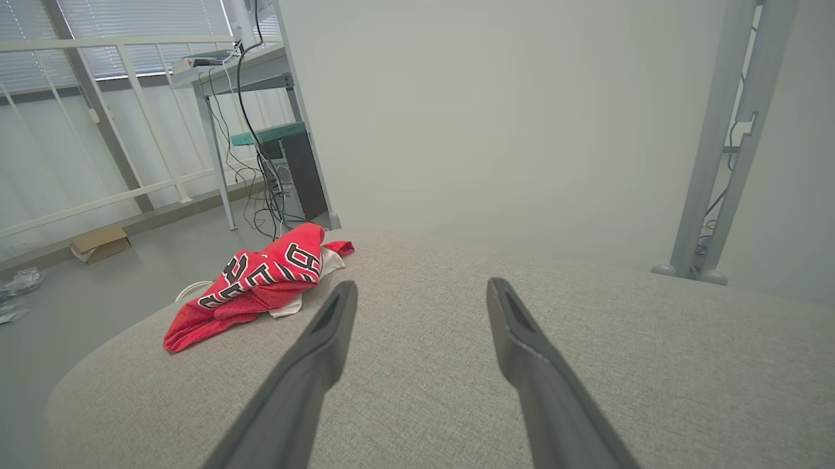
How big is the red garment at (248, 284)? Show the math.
Real span ≈ 17.4 cm
Edge pixels: (173, 321), (320, 251)
Span in pixels = √((320 − 173)² + (321 − 251)²) = 163 px
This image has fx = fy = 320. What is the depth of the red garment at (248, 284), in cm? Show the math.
Depth = focal length × real span / span in pixels = 320 × 17.4 / 163 = 34.2 cm
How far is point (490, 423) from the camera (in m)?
0.204
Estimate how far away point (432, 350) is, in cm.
26.7
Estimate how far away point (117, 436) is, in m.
0.256
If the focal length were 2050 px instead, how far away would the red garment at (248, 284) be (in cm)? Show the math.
Depth = focal length × real span / span in pixels = 2050 × 17.4 / 163 = 218.8 cm
